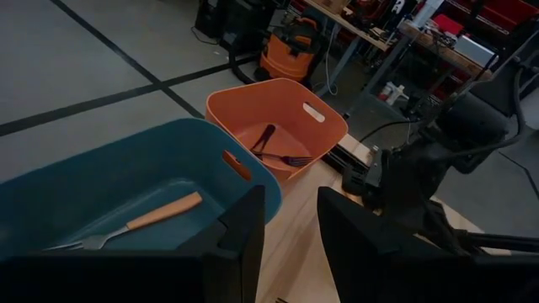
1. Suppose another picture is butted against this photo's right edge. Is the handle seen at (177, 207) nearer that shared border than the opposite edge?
no
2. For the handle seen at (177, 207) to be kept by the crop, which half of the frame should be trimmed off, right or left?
right
